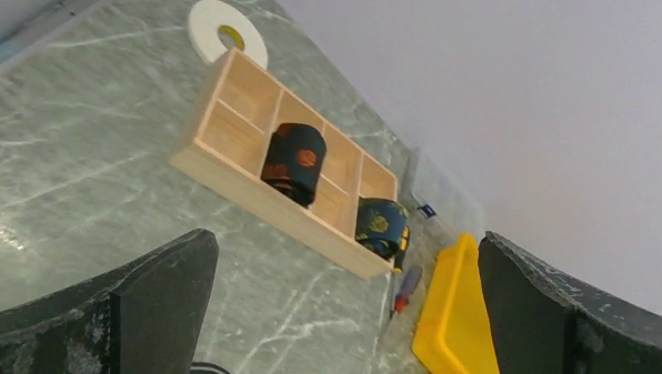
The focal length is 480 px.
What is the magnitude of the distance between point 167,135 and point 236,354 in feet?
0.79

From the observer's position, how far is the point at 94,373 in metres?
0.09

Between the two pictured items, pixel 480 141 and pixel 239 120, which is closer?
pixel 239 120

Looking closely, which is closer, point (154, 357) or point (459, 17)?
point (154, 357)

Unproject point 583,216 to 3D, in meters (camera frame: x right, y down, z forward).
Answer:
(0.498, 0.059, 0.908)

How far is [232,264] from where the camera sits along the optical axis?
1.722 feet

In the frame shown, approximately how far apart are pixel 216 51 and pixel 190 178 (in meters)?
0.19

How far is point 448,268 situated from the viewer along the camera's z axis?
0.77 metres

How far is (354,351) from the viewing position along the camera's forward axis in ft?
1.98

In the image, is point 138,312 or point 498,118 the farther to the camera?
point 498,118

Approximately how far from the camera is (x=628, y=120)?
752mm

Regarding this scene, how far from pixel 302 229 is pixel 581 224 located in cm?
63.4

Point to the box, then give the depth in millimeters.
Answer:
(230, 124), 561 millimeters

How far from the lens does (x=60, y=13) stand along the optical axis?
19.40 inches

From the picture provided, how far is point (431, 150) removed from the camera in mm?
897

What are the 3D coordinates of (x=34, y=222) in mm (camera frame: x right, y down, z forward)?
(-239, 29, 403)

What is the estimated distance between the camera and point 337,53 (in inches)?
32.02

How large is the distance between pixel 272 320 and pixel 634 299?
2.932 feet
